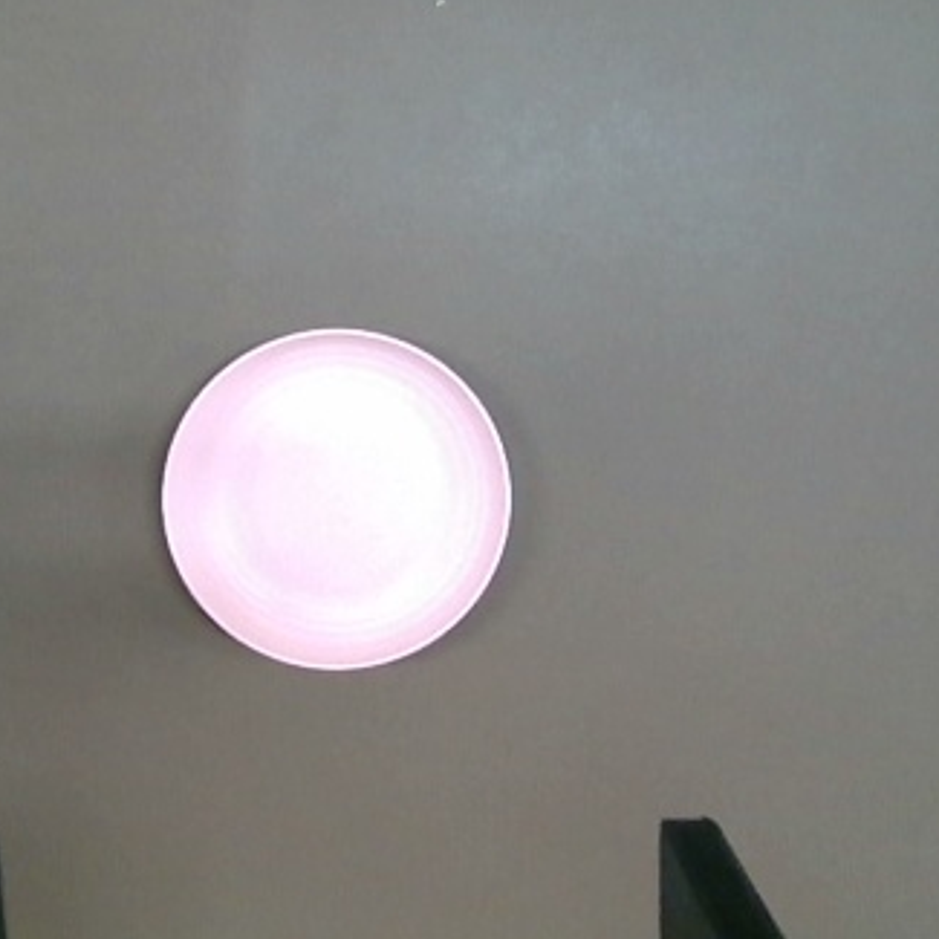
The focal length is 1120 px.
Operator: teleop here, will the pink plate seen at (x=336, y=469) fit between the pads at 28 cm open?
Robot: Yes.
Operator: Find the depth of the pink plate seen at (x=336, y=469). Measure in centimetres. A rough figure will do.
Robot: 65
